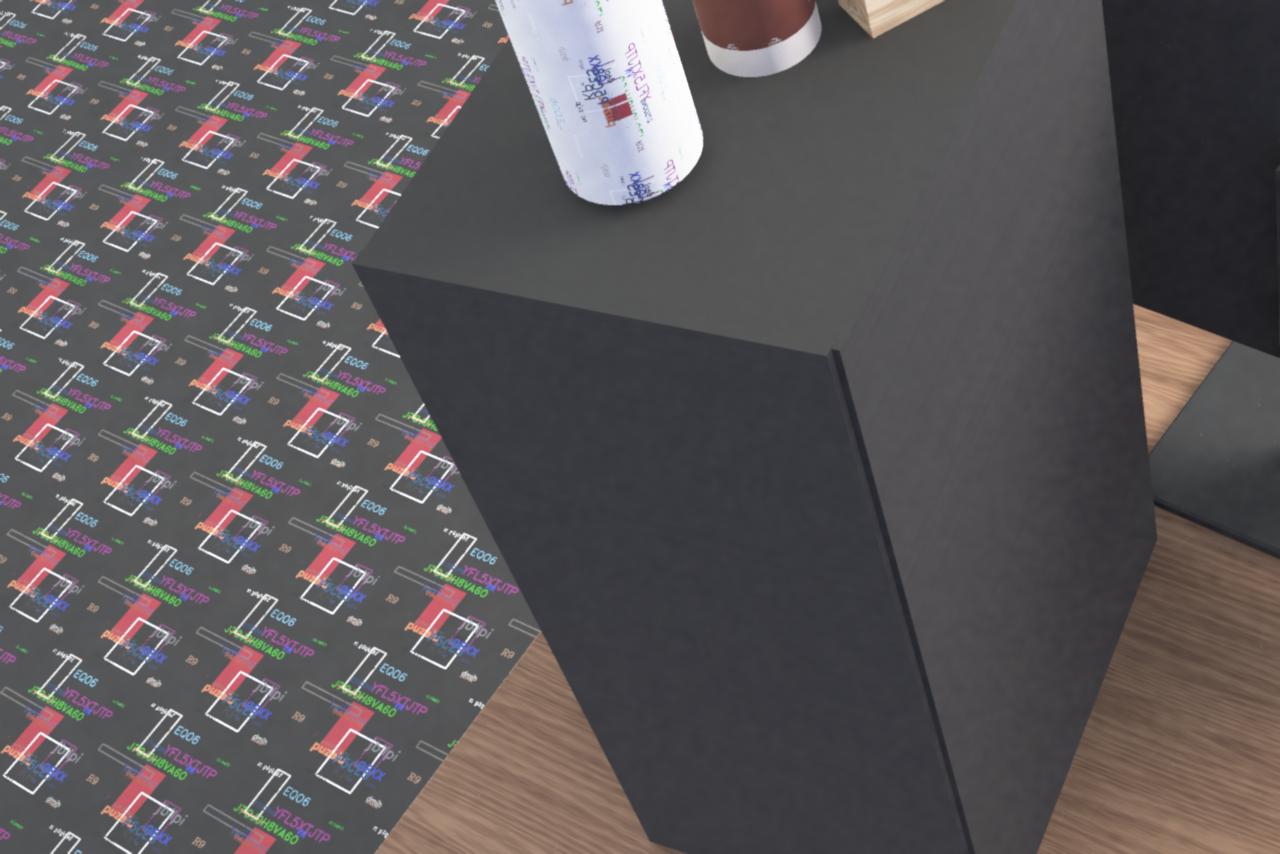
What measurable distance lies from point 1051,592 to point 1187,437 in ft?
0.919

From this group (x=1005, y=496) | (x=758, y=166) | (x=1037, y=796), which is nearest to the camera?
(x=758, y=166)

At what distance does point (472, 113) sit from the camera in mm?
921

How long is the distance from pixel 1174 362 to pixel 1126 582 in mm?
206

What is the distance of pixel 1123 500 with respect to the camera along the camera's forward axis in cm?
121.3

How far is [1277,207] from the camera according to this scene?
3.696 feet

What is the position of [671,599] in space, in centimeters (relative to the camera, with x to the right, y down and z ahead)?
(1.5, 8.3, 99.3)

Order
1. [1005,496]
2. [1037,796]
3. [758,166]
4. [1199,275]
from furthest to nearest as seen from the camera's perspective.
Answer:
[1199,275]
[1037,796]
[1005,496]
[758,166]

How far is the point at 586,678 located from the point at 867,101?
391mm

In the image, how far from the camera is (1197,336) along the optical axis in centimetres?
140.6

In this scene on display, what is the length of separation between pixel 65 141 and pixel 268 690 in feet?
3.560

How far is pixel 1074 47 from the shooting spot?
37.78 inches

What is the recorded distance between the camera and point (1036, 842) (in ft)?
3.903

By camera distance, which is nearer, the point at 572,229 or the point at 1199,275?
the point at 572,229

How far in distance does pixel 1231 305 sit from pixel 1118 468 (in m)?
0.149

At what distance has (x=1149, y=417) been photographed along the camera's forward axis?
1.373 metres

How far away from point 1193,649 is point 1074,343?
0.290m

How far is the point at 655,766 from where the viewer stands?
3.828ft

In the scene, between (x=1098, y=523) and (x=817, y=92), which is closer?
(x=817, y=92)

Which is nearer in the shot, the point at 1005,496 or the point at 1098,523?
the point at 1005,496

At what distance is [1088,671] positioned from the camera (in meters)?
1.219

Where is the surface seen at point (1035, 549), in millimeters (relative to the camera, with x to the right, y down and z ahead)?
(206, 64, 1068)

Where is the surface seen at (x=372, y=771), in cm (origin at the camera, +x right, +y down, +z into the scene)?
(-27.6, 35.5, 211.7)
